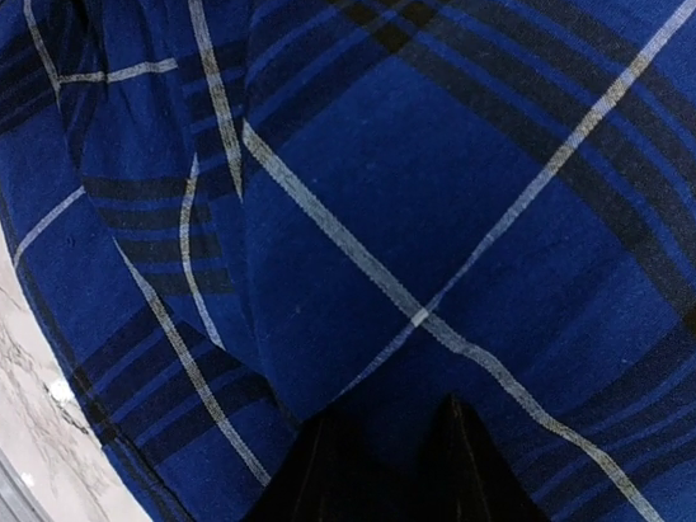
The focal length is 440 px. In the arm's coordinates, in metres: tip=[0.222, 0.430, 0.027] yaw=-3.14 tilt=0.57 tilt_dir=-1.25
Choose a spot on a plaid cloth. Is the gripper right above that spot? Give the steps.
Plaid cloth: pixel (375, 165)
Spot straight below the gripper: (381, 435)
Gap right in the image ≈ 0.001 m
Gap up in the image ≈ 0.061 m
Image right, in the arm's axes = (cos(yaw), sin(yaw)) = (cos(-3.14), sin(-3.14)) = (-1.000, -0.002)
Image up, in the arm's axes = (-sin(yaw), cos(yaw)) = (0.002, -1.000)
Move = gap right · image right + gap up · image up = 0.001 · (-1.000, -0.002) + 0.061 · (0.002, -1.000) = (-0.001, -0.061) m
New position = tip + move = (0.222, 0.430) + (-0.001, -0.061) = (0.221, 0.369) m
Length of the move = √((-0.001)² + (-0.061)²) = 0.061 m
Lined up (within 0.02 m)? 0.061 ≥ 0.02, so no
